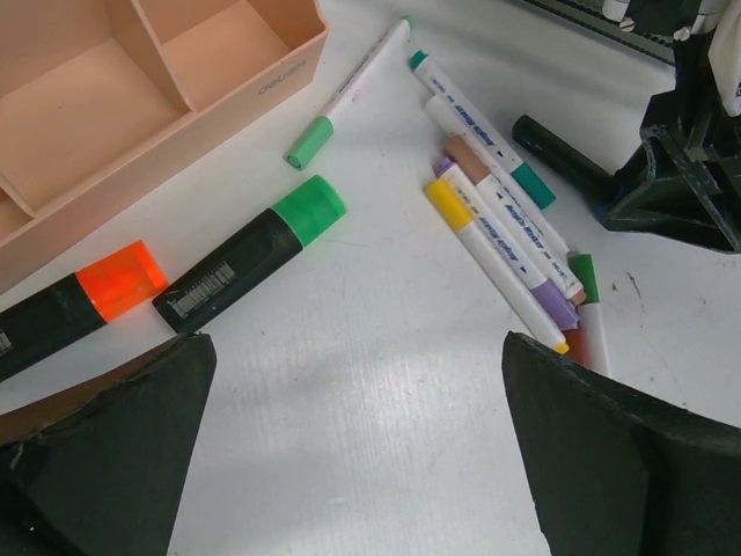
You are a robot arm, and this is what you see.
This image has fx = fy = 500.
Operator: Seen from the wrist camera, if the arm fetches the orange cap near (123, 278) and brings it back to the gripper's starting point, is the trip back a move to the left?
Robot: no
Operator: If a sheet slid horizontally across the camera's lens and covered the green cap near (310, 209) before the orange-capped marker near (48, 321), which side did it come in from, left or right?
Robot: right
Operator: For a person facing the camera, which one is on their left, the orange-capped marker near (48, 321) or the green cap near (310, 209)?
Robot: the green cap
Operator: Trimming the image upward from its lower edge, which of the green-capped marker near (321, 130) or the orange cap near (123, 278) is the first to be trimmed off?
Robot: the orange cap
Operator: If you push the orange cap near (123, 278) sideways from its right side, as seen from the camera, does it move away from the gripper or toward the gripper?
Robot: away from the gripper
